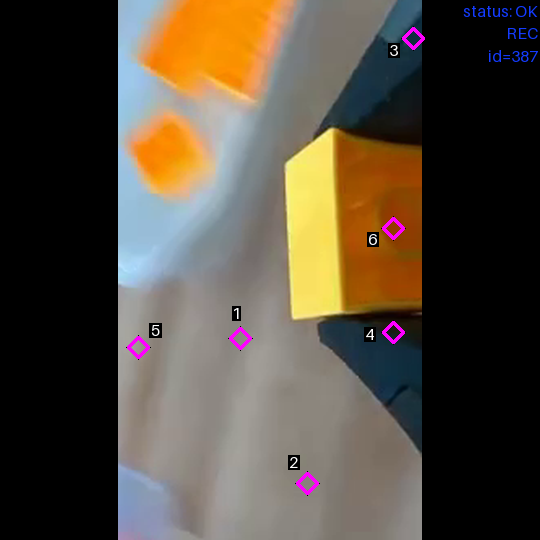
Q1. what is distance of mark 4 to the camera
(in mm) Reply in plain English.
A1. I'd say 79 millimeters.

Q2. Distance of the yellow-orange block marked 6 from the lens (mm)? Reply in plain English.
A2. Roughly 88 millimeters from the viewpoint.

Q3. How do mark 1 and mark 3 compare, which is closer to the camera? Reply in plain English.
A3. Mark 3, it seems.

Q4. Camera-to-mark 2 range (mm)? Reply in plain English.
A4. 264 millimeters.

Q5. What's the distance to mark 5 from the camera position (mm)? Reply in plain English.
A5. I'd say 302 millimeters.

